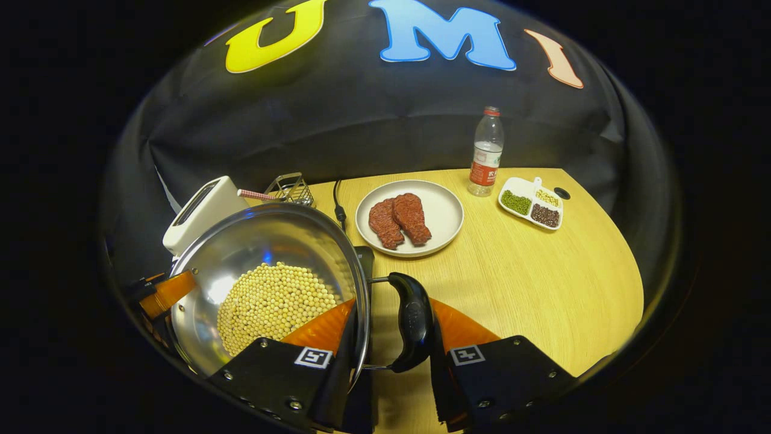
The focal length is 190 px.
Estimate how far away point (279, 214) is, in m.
0.192
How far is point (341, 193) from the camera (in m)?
0.484
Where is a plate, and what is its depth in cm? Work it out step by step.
Location: (443, 208)
Edge pixels: (355, 218), (463, 218)
Size in pixels = 463 − 355 = 108 px
Physical size ≈ 20.9 cm
Distance = focal length × physical size ÷ size in pixels = 190 × 20.9 ÷ 108 = 36.8 cm
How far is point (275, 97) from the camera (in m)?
0.306
